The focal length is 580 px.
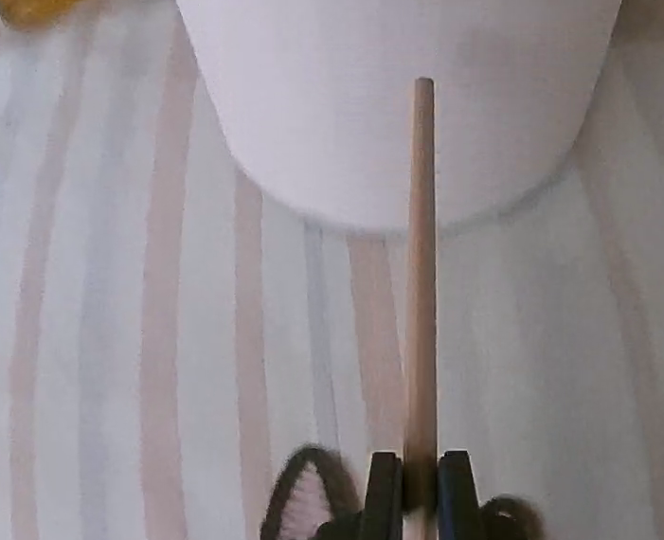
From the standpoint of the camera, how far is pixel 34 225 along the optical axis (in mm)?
252

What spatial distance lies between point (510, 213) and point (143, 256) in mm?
151

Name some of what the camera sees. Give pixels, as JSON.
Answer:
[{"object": "light wooden chopstick", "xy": [418, 281]}]

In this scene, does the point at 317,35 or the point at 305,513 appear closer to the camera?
the point at 317,35

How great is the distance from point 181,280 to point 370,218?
0.080 meters

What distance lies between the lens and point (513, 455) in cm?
19.2

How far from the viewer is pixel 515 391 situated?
7.89 inches

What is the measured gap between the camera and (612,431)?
0.191 meters

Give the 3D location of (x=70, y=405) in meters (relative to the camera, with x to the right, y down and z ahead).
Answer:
(-0.108, 0.052, 0.218)

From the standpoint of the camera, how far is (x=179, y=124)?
26.2cm

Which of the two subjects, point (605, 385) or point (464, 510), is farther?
point (605, 385)

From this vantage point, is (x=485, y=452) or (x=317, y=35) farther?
(x=485, y=452)

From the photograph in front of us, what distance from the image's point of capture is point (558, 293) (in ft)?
0.697

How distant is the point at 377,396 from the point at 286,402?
3.3 centimetres

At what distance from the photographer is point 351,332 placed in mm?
216

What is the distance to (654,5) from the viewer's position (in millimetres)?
244

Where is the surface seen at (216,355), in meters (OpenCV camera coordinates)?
(-0.044, 0.032, 0.219)

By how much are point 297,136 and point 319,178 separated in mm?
22
